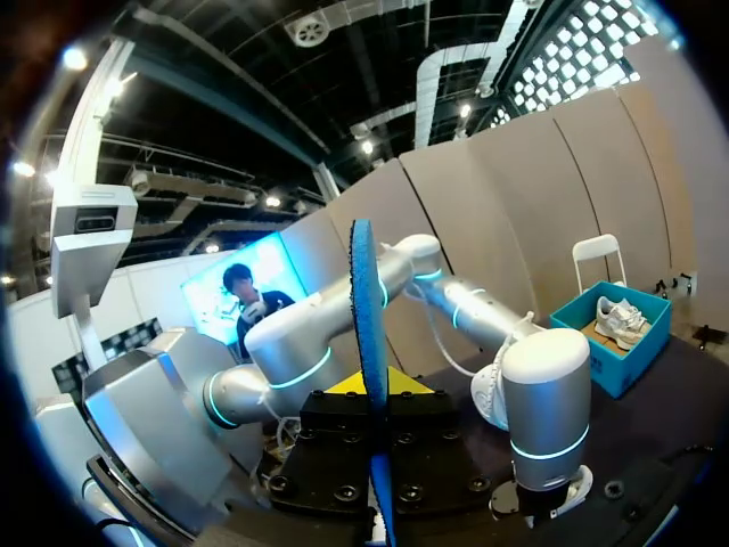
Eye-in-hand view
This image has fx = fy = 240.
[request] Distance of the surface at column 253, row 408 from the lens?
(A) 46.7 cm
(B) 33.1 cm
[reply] B
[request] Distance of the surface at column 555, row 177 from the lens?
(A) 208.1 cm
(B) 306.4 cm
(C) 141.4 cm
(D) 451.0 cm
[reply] C
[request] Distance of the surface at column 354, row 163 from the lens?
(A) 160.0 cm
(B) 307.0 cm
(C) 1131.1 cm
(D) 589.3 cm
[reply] D
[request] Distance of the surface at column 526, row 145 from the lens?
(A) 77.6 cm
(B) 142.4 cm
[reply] B
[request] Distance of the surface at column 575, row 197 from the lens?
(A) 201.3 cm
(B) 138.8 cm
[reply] B
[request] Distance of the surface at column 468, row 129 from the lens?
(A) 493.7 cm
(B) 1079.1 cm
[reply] A
